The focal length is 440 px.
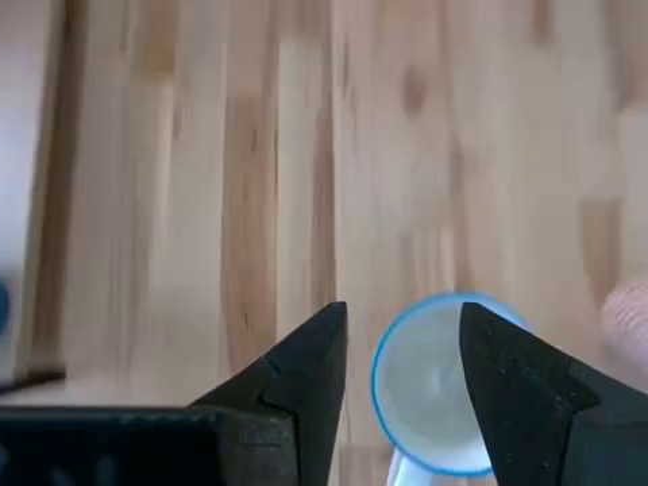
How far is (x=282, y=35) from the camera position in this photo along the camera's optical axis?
1.206 ft

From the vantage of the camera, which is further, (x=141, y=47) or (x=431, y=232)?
(x=141, y=47)

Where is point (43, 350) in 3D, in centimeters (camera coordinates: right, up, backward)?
(-20.9, -8.1, -34.9)

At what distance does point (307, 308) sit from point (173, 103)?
20.1 cm

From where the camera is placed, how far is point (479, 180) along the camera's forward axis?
322 mm

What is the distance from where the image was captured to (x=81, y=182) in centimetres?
37.0

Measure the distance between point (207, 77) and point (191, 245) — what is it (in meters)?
0.14

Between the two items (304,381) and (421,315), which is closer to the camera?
(304,381)

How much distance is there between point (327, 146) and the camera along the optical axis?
1.131 ft

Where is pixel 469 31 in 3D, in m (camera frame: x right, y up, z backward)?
(0.118, 0.172, -0.344)

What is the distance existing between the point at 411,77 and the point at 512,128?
0.09 m

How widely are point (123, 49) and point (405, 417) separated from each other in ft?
1.21

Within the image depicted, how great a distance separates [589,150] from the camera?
31.2 cm

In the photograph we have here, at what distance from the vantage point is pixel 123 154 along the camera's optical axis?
1.210ft

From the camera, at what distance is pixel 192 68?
0.37m

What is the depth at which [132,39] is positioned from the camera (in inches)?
15.24

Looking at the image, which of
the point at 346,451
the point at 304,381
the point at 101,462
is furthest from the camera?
the point at 346,451

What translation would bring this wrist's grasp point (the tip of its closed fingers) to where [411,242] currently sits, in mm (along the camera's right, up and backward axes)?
(44, 21, -214)

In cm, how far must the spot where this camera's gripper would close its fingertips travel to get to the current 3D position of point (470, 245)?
22.5

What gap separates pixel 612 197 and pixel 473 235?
10.8 cm

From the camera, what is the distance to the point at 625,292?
26.1 cm

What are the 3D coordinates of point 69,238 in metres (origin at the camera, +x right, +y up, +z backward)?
(-0.198, 0.004, -0.362)

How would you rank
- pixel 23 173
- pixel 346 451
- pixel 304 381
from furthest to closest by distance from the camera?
1. pixel 23 173
2. pixel 346 451
3. pixel 304 381

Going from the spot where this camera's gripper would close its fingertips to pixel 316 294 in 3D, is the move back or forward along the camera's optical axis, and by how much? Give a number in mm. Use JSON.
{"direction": "forward", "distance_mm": 218}

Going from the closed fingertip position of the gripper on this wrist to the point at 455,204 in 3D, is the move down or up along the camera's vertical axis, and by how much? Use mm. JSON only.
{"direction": "up", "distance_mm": 49}

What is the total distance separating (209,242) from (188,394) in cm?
11.3
